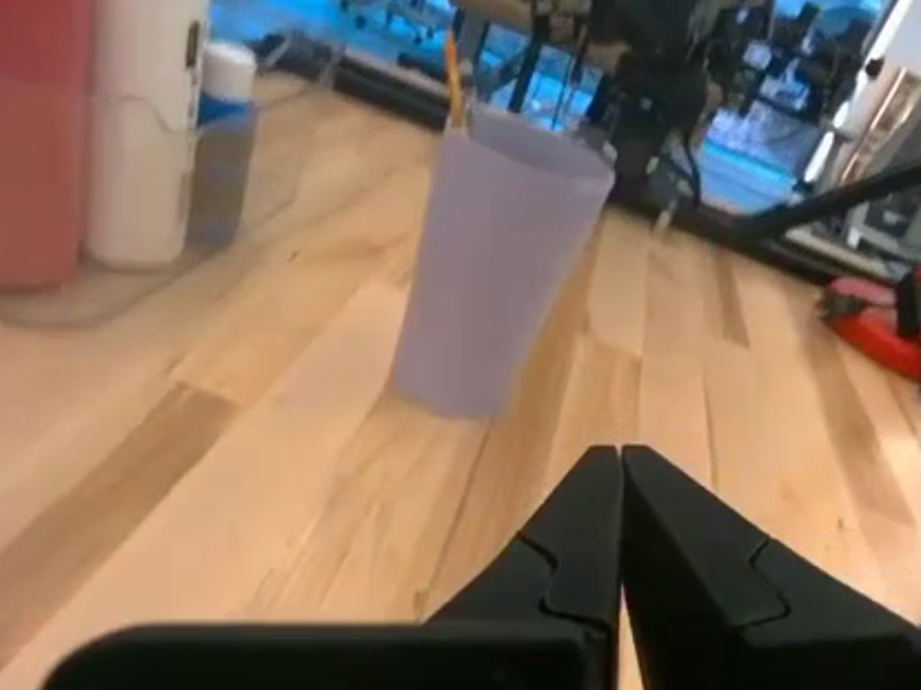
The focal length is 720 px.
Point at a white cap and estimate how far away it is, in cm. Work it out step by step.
Pixel: (229, 72)
Endpoints: (227, 101), (232, 43)
Size in pixels = √((232 − 227)² + (101 − 43)²) = 58 px
True size ≈ 2.9 cm
Depth = focal length × true size ÷ size in pixels = 720 × 2.9 ÷ 58 = 36.0 cm
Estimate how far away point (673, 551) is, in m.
0.076
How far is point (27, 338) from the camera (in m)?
0.292
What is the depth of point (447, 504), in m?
0.301
